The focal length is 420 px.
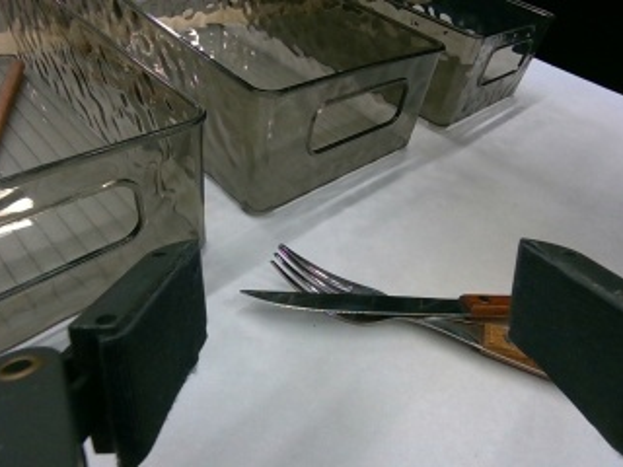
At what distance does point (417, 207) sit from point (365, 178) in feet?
0.132

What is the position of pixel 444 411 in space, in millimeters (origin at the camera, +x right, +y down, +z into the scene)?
(56, 74, 173)

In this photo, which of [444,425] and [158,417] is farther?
[444,425]

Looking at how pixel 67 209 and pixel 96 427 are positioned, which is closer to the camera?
pixel 96 427

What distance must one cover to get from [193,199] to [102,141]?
11.5 centimetres

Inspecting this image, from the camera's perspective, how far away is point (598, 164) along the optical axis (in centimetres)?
34.8

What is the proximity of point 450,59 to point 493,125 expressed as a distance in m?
0.087

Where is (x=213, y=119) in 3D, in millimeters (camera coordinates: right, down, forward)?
(-52, -60, 225)

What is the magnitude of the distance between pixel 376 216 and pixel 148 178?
0.138 m

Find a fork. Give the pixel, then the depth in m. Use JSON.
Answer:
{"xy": [322, 279], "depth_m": 0.210}

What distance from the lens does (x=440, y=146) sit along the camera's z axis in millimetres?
328

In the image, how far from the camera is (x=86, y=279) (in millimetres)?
172

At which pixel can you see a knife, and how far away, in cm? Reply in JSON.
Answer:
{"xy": [370, 300], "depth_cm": 19.7}

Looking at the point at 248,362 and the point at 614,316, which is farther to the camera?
the point at 248,362

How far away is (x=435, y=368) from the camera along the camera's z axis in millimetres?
187

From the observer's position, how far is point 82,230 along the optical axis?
21.1cm

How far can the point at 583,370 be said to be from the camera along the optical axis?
0.251ft

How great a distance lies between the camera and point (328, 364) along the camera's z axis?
0.182 metres

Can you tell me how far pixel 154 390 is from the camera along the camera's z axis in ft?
0.240
